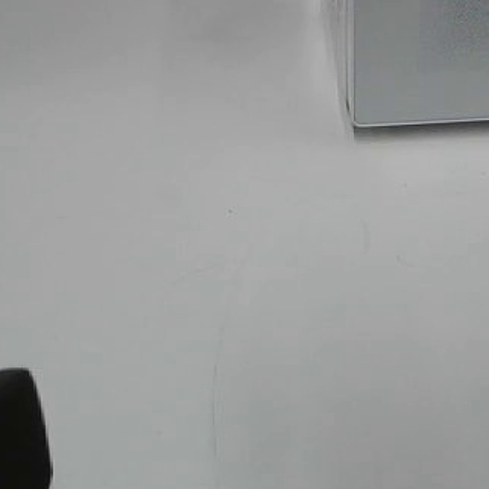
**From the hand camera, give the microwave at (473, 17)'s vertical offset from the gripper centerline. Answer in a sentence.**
Go 3.9 cm up.

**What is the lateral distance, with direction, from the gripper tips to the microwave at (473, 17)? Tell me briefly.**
Probably 8.6 cm right.

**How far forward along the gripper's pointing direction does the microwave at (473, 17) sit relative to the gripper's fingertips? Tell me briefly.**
38.7 cm or so.

